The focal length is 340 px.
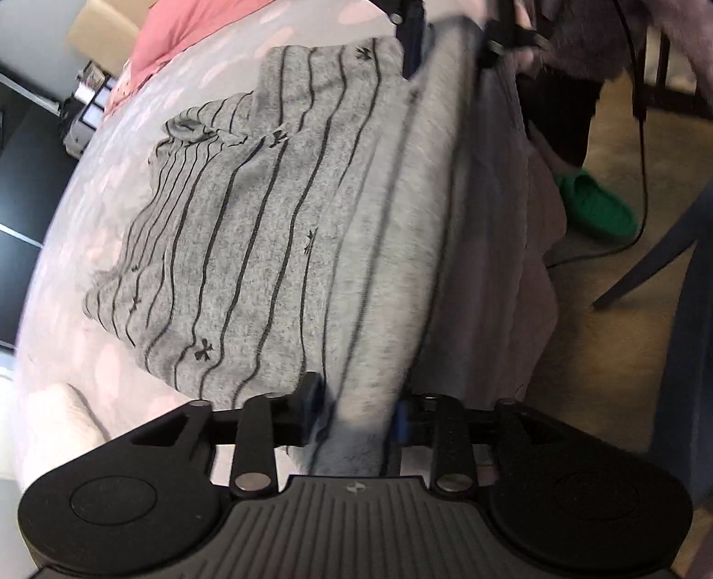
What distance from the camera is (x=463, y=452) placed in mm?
68

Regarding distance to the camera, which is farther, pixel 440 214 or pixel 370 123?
pixel 370 123

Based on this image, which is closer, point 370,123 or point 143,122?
point 370,123

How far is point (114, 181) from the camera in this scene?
19.79 inches

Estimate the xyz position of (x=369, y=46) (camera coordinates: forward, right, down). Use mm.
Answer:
(213, 10, -184)

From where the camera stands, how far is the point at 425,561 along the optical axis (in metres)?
0.038

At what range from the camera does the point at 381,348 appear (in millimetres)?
112

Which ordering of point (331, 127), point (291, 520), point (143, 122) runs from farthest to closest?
point (143, 122) > point (331, 127) > point (291, 520)

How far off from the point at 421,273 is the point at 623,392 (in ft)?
2.098

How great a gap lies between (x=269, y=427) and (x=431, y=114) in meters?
0.127

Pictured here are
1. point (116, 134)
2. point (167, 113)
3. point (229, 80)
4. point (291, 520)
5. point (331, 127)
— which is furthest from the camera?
point (116, 134)

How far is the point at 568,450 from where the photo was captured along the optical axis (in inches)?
2.34

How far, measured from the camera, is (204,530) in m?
0.041

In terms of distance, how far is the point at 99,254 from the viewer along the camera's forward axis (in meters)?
0.400

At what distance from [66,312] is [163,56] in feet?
2.797

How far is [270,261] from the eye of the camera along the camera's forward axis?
19.6 centimetres

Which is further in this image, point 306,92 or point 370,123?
point 306,92

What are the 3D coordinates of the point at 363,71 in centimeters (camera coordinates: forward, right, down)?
(21.3, 0.5, -15.8)

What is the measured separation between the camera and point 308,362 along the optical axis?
167mm

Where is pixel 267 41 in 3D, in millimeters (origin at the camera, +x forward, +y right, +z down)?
(378, -124, -348)

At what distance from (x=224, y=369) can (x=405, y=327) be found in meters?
0.129

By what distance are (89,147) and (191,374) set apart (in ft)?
5.074
